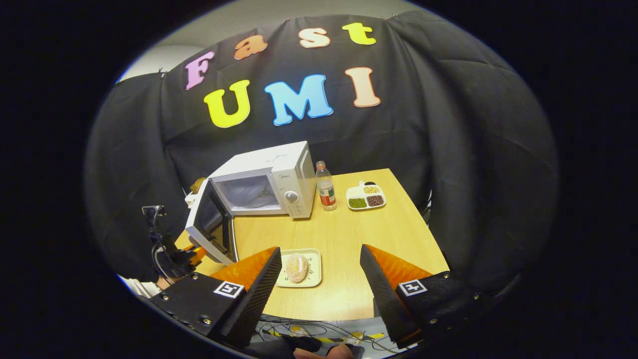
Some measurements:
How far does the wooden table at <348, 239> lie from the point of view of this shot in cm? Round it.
about 48 centimetres
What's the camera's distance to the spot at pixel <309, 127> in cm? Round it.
about 84 centimetres
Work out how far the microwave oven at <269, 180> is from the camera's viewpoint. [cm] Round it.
about 55 centimetres
